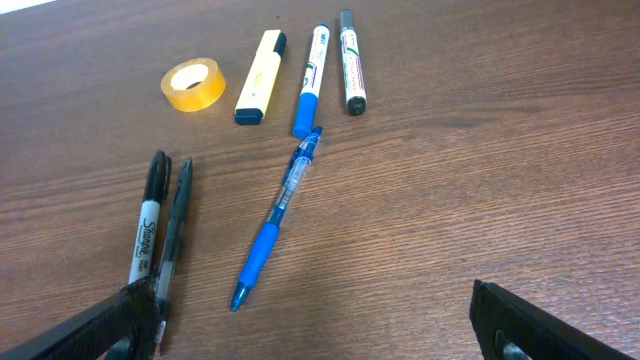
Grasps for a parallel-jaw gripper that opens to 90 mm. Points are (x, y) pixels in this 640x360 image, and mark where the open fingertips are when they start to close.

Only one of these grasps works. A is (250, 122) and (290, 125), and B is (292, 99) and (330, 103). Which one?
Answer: B

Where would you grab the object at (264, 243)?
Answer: [[281, 135], [334, 138]]

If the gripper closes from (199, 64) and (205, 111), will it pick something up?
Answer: Yes

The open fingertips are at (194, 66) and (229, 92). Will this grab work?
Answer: Yes

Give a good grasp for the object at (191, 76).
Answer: [[159, 107], [232, 70]]

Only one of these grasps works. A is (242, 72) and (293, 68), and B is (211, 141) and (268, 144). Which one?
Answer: A

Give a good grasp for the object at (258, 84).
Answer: [[242, 79], [289, 77]]

